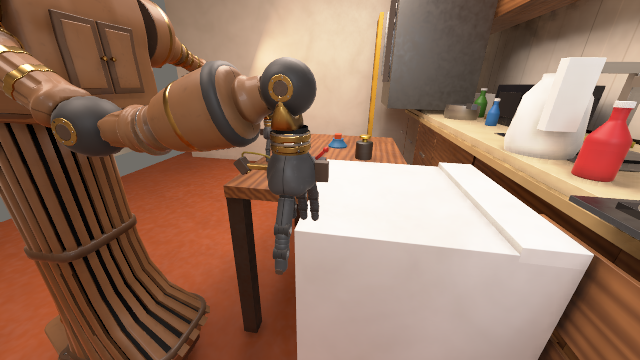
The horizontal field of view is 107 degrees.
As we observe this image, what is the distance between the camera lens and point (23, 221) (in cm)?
68.6

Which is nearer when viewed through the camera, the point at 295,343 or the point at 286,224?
the point at 286,224

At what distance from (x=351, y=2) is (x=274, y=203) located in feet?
8.512

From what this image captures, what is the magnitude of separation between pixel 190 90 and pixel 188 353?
1.253m

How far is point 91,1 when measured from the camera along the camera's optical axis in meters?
0.567

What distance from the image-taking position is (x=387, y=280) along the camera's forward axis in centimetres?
58.7

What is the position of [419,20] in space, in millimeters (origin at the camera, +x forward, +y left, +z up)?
(2048, -845, 1355)

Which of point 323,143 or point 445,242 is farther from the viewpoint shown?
point 323,143

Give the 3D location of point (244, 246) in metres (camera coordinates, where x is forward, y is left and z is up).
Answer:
(1.031, 0.323, -0.284)

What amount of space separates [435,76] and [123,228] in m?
2.453

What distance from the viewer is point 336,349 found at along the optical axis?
2.320 feet

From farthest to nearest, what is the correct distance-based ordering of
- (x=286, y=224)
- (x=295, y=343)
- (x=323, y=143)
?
(x=323, y=143), (x=295, y=343), (x=286, y=224)

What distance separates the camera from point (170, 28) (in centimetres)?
77.3

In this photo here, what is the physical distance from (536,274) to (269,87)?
65.4cm

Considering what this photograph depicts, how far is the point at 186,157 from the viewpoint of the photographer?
403.1cm

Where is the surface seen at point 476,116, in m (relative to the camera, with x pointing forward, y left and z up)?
(1.923, -1.248, 0.506)

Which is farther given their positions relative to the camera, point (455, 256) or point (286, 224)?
point (455, 256)

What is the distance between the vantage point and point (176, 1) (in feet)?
10.671

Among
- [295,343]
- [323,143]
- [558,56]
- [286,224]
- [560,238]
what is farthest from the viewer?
[558,56]

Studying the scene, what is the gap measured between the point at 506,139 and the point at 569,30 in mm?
1524

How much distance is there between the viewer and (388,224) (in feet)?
2.001

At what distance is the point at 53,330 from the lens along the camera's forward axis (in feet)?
3.175

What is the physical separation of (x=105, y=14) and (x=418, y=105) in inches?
88.85
